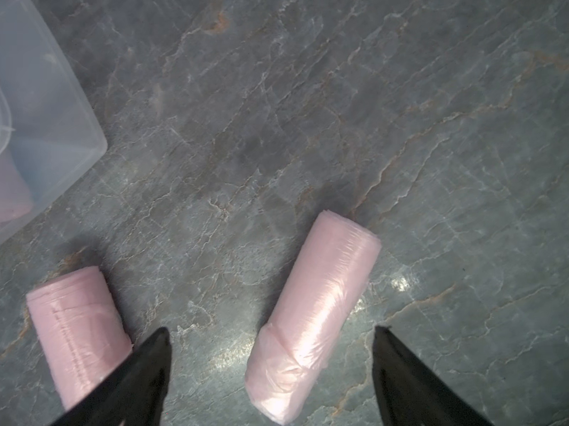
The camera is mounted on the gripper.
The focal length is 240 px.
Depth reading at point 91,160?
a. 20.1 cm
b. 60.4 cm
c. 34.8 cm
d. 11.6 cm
a
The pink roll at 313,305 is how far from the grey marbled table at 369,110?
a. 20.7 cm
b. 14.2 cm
b
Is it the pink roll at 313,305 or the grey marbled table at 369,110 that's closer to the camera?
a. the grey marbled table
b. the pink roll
b
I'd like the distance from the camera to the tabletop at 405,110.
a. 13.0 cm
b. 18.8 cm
b
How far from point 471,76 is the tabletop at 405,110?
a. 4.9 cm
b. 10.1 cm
a
